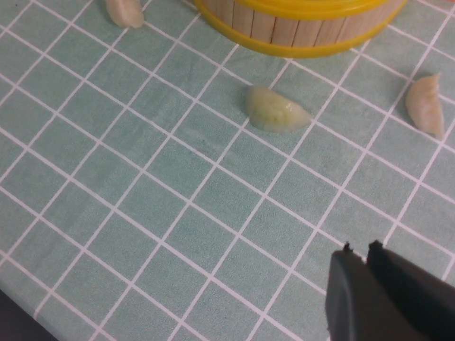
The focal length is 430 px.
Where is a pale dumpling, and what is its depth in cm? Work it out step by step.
Position in the image: (423, 104)
Edges: (421, 78), (426, 132)
Span in pixels = √((426 − 421)² + (132 − 78)²) = 54 px
Physical span ≈ 4.5 cm
Depth = focal length × physical span / span in pixels = 430 × 4.5 / 54 = 35.8 cm
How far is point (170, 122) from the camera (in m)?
0.376
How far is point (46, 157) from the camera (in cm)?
37.2
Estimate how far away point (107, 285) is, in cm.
33.8
